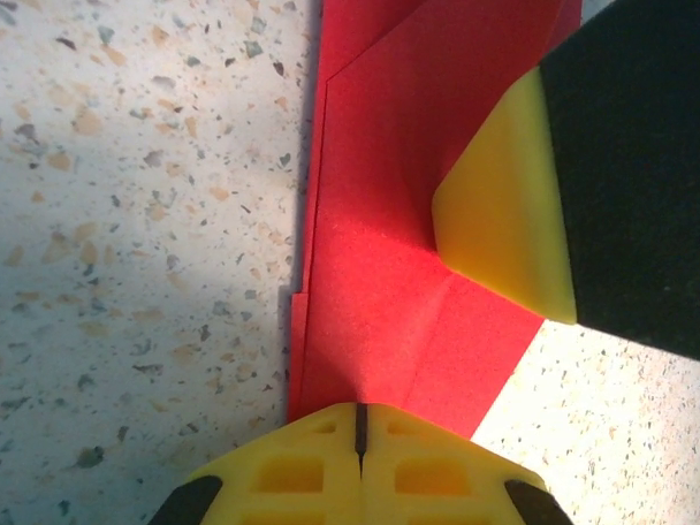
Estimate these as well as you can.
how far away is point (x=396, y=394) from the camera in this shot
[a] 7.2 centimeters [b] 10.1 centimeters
b
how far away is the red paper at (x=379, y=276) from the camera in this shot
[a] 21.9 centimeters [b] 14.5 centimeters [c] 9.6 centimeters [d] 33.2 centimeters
c
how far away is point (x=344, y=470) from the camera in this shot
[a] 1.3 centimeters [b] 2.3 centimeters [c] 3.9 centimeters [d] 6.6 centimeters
d
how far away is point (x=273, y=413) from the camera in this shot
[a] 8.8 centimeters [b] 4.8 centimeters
a
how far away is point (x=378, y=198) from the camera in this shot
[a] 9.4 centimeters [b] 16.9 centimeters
a
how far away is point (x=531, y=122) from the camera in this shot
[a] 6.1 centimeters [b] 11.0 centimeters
a
